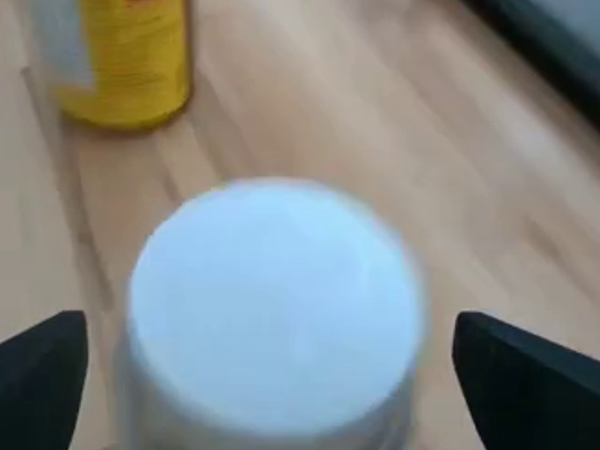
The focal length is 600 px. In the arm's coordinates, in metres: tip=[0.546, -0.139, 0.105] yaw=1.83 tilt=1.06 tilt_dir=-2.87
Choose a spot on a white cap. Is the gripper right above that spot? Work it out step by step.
White cap: pixel (276, 294)
Where the gripper would land: (278, 334)
Gap right in the picture ≈ -0.002 m
Gap up in the picture ≈ 0.001 m
Picture right, in the arm's axes = (cos(yaw), sin(yaw)) = (cos(1.83), sin(1.83)) = (-0.256, 0.967)
Picture up, in the arm's axes = (-sin(yaw), cos(yaw)) = (-0.967, -0.256)
Move = gap right × picture right + gap up × picture up = -0.002 × (-0.256, 0.967) + 0.001 × (-0.967, -0.256) = (0.000, -0.002) m
Target = tip + move = (0.546, -0.139) + (0.000, -0.002) = (0.546, -0.141) m
Length of the move = √(0.000² + (-0.002)²) = 0.002 m
Lined up (within 0.02 m)? 0.002 < 0.02, so yes
